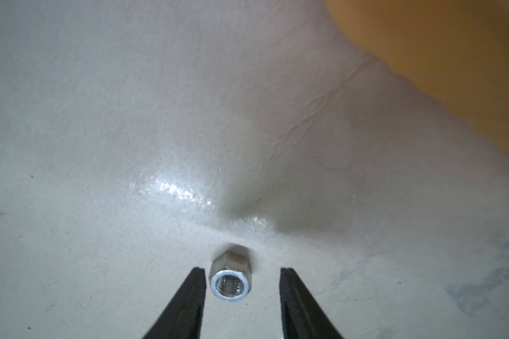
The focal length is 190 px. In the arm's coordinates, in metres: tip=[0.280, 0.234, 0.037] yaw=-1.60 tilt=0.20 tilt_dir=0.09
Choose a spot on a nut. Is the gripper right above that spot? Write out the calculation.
Nut: pixel (231, 271)
Going straight down, the gripper lands at: (244, 244)
Gap right in the image ≈ -0.008 m
Gap up in the image ≈ -0.008 m
Image right, in the arm's axes = (cos(yaw), sin(yaw)) = (cos(-1.60), sin(-1.60)) = (-0.029, -1.000)
Image up, in the arm's axes = (-sin(yaw), cos(yaw)) = (1.000, -0.029)
Move = gap right × image right + gap up × image up = -0.008 × (-0.029, -1.000) + (-0.008) × (1.000, -0.029) = (-0.008, 0.008) m
Target = tip + move = (0.280, 0.234) + (-0.008, 0.008) = (0.272, 0.242) m
Distance to move = √((-0.008)² + 0.008²) = 0.011 m
Lined up (within 0.02 m)? 0.011 < 0.02, so yes
